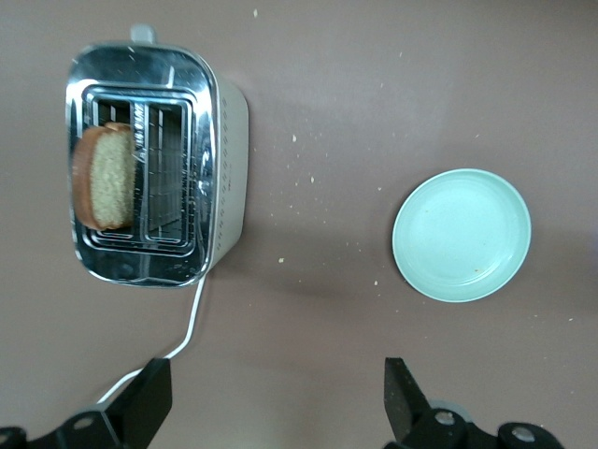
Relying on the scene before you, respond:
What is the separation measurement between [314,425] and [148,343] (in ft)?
1.025

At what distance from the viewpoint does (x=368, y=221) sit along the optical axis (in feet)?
1.785

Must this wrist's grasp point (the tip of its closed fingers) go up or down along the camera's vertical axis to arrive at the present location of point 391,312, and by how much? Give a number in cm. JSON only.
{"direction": "down", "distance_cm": 7.0}

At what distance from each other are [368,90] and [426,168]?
14.0 centimetres

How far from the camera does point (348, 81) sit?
508 millimetres

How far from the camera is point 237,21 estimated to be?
0.498 metres

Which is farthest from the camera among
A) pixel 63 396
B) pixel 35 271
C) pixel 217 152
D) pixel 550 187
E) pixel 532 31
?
pixel 63 396

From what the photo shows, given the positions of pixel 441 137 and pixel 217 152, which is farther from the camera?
pixel 441 137

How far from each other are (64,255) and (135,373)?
0.743ft

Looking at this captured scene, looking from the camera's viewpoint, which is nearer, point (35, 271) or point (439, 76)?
point (439, 76)

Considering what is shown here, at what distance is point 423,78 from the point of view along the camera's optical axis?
1.651ft

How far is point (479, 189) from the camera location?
20.47 inches

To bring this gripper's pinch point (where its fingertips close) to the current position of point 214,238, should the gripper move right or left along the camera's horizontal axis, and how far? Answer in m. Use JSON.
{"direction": "left", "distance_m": 0.083}

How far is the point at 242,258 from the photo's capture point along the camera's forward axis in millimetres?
563

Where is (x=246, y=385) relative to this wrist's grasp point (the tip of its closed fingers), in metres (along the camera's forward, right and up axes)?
(0.441, -0.083, -0.201)

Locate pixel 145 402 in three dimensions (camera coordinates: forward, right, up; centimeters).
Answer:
(12.6, -5.5, -6.1)

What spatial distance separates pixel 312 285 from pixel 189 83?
342mm

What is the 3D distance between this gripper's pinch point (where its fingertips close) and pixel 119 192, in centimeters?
28.0

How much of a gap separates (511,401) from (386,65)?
568 mm

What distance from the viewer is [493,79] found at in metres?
0.500

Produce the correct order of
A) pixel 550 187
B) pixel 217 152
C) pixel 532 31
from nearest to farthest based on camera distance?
1. pixel 217 152
2. pixel 532 31
3. pixel 550 187

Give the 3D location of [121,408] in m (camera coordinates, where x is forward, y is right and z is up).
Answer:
(0.114, -0.058, -0.057)

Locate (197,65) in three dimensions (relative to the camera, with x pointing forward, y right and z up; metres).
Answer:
(0.341, -0.099, 0.154)

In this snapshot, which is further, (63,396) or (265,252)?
(63,396)

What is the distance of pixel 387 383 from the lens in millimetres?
147

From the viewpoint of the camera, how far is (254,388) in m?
0.605

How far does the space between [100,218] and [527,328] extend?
0.615 meters
